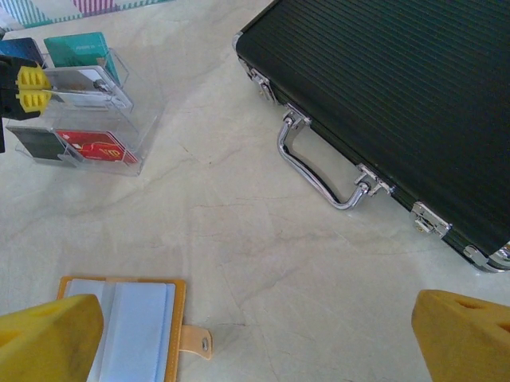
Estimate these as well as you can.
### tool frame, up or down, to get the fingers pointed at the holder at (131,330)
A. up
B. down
B

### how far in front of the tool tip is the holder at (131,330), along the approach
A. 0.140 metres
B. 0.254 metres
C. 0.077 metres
A

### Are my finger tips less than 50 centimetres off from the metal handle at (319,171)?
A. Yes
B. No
A

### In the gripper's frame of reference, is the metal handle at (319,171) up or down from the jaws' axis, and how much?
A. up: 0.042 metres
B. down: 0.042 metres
B

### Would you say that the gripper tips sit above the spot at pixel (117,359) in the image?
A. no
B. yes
B

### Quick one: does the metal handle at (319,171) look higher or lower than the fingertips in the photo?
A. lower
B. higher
B

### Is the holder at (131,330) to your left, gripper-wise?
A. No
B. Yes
B

